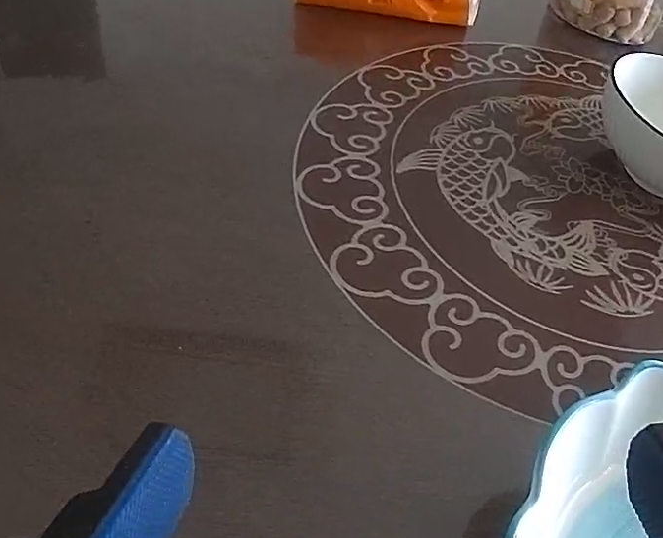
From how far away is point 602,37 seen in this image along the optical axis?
0.47 metres

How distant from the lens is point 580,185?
1.132ft

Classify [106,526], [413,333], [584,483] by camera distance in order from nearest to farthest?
[106,526] < [584,483] < [413,333]

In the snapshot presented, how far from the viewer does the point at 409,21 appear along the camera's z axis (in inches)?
17.95

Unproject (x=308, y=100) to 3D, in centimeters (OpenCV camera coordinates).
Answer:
(-1.6, -10.7, 37.7)

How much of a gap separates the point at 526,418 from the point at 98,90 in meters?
0.33

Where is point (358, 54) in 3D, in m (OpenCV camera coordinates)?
(0.017, -0.154, 0.416)

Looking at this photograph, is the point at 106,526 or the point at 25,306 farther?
the point at 25,306

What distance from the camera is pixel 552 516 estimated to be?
0.629 feet

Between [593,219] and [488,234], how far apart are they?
70 millimetres

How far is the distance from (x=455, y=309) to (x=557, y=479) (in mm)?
111

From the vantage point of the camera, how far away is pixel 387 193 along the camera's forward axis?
0.33 m

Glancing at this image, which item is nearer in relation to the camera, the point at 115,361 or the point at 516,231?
the point at 115,361

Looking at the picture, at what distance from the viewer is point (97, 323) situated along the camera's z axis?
264 mm

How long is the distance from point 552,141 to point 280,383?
0.24 meters

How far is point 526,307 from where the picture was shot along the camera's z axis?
0.932ft

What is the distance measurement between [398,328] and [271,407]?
69mm

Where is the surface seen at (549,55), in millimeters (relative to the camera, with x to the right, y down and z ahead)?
(172, -173, 443)

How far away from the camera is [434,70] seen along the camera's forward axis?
0.41m

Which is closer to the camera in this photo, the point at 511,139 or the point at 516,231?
the point at 516,231

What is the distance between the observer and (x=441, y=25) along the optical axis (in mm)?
456

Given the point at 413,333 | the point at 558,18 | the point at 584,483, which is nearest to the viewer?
the point at 584,483

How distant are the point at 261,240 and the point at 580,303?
6.47 inches
